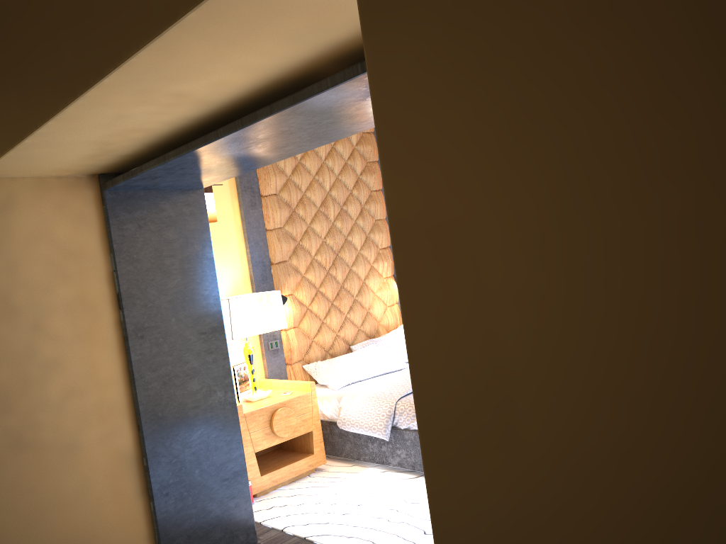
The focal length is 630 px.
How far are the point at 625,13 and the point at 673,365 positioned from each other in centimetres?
45

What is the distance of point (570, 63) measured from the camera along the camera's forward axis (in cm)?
84

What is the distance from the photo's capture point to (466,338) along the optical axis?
103cm

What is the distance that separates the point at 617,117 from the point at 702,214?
0.53 feet

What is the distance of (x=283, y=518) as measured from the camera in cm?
400

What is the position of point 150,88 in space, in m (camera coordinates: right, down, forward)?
(-0.67, -0.62, 1.99)

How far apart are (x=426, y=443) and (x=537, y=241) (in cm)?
43

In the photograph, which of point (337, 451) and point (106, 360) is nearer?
point (106, 360)

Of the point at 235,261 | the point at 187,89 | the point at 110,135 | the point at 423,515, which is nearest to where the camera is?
the point at 187,89

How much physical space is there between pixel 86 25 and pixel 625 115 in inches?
65.7

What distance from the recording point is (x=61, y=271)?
10.2 ft

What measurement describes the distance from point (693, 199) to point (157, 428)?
122 inches

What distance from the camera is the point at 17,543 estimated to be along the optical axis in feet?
9.44

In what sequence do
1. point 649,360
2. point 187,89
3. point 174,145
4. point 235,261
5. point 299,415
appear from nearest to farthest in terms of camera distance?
point 649,360
point 187,89
point 174,145
point 299,415
point 235,261

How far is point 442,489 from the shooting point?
43.5 inches

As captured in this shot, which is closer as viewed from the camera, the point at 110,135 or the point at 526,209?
the point at 526,209

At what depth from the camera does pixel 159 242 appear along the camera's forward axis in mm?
3424

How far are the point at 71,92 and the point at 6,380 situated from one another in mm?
1551

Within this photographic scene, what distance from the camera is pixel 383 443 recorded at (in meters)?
4.59

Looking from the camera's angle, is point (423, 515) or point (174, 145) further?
point (423, 515)

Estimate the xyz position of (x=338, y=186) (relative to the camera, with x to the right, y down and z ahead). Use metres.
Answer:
(-0.23, -0.93, 5.95)

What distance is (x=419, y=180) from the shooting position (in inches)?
41.4

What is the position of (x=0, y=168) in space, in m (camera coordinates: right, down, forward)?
(-1.62, -0.52, 2.80)
